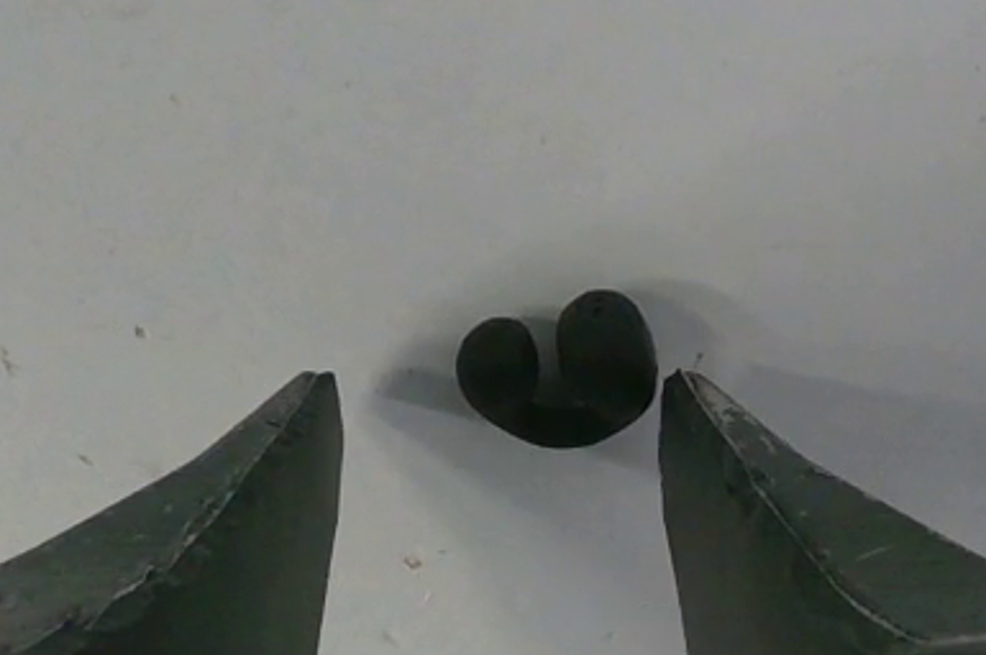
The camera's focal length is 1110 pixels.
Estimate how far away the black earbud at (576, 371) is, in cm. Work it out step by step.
Actual size ≈ 2.7 cm
Edge pixels: (467, 402), (655, 350)
Size in the image = √((655 - 467)² + (402 - 350)²) = 195 px
Depth = focal length × actual size / size in the image = 1110 × 2.7 / 195 = 15.4 cm
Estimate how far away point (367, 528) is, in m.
0.16
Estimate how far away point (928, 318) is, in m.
0.15
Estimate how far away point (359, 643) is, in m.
0.17
